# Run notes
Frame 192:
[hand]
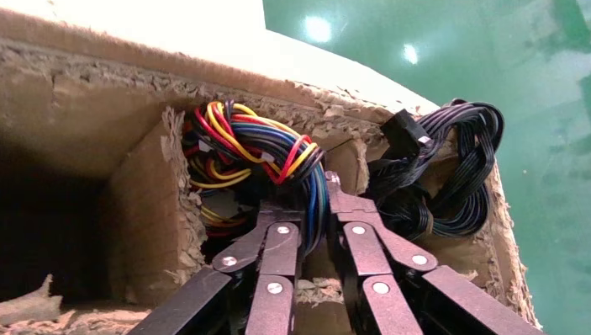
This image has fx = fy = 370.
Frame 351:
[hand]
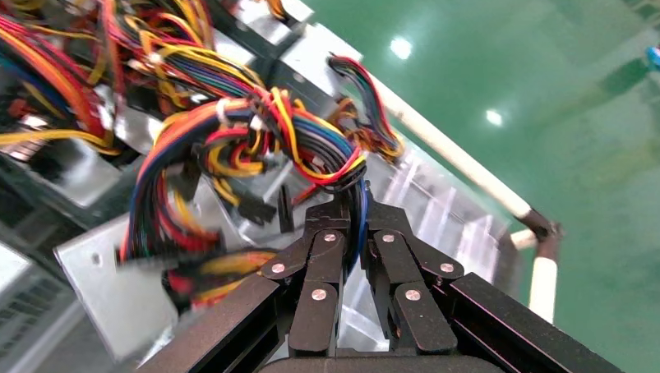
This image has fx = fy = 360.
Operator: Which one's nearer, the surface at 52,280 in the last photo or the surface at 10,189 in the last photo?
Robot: the surface at 52,280 in the last photo
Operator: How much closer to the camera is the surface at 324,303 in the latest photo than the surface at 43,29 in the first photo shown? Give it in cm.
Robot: 2.2 centimetres
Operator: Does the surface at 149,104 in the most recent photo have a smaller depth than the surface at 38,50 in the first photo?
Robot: no
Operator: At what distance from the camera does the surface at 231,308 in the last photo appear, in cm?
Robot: 8.6 centimetres
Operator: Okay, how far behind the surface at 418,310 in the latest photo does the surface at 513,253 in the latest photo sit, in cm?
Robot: 49.1 centimetres
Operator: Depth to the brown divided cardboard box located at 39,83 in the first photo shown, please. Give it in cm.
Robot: 12.2 centimetres
